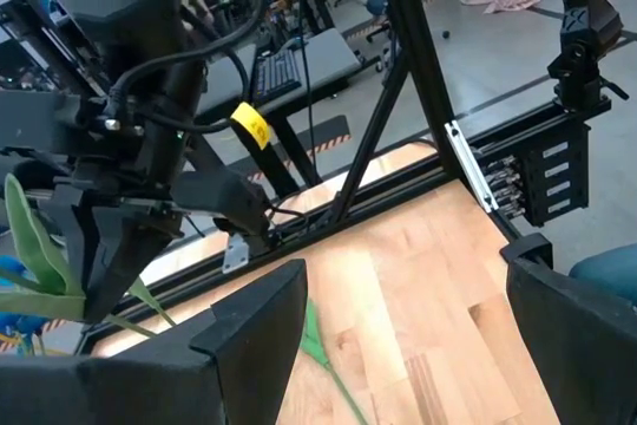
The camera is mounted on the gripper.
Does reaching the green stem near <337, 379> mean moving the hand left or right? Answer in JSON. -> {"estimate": "left"}
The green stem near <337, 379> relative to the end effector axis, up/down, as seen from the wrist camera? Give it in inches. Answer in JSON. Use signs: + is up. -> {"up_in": -11.2}
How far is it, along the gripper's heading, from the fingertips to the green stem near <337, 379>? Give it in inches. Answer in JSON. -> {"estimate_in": 10.5}
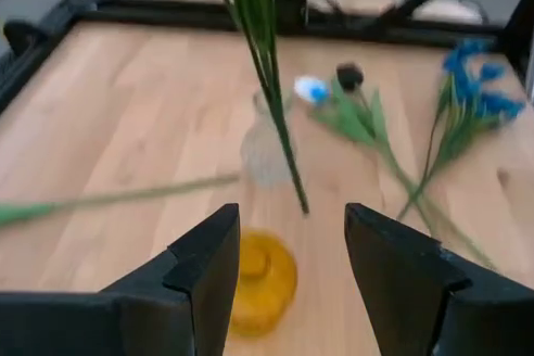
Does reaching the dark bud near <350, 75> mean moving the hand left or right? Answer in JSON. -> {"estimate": "right"}
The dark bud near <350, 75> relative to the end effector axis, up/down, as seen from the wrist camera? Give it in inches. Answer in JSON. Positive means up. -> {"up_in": 0.2}
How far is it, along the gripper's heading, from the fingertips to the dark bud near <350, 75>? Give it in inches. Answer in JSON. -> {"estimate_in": 15.9}
